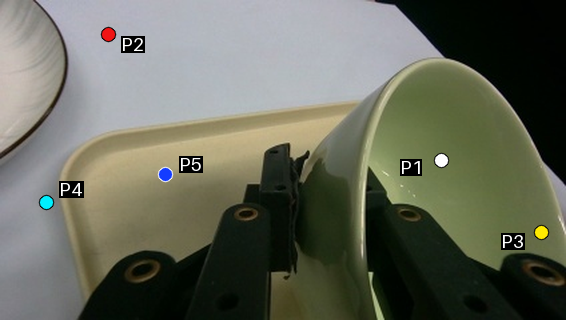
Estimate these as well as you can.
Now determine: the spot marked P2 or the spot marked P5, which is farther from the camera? the spot marked P2
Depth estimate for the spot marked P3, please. 13.8 cm
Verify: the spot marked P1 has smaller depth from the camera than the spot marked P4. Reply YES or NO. NO
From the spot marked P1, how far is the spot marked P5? 16.4 cm
